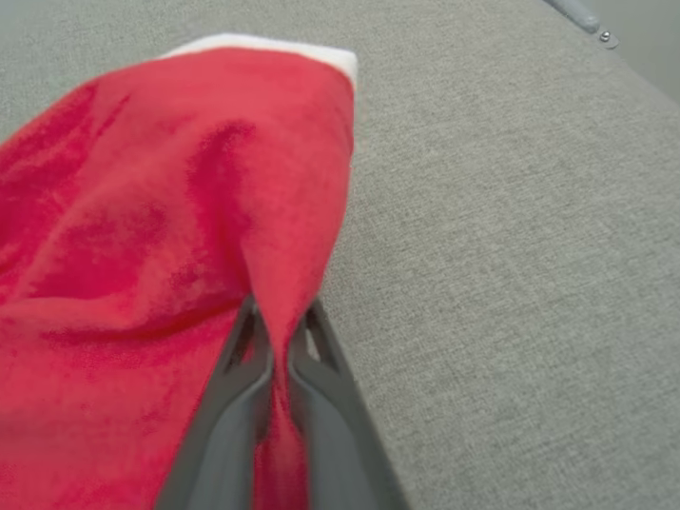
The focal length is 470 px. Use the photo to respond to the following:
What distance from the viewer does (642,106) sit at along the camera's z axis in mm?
248

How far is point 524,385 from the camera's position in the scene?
16.3cm

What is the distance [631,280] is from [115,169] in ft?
0.598

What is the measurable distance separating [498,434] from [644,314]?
0.073 m

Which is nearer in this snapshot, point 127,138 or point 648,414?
point 127,138

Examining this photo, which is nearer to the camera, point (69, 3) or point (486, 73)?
point (486, 73)

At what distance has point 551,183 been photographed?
21.2cm

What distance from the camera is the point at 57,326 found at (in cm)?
11.0

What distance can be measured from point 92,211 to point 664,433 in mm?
182

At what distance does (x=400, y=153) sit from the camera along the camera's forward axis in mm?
216

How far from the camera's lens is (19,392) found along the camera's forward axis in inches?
4.15

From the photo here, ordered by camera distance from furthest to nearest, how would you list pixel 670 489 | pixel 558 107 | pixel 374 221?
pixel 558 107 → pixel 374 221 → pixel 670 489

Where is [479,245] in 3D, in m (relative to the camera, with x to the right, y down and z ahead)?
(0.053, -0.004, 0.191)

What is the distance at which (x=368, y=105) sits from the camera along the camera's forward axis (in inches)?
9.19

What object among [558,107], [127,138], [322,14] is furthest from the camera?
[322,14]

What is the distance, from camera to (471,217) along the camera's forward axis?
0.652 ft

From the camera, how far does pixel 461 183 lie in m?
0.208

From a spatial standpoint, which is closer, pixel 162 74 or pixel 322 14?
pixel 162 74

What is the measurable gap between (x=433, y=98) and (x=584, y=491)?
17.4cm

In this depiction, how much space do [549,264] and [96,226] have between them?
6.30 inches

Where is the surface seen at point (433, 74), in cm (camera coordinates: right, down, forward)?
(4.7, -9.2, 25.0)

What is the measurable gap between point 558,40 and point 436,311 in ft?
0.631

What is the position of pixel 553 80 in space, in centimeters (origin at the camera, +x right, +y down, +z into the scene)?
(10.5, -8.7, 25.4)
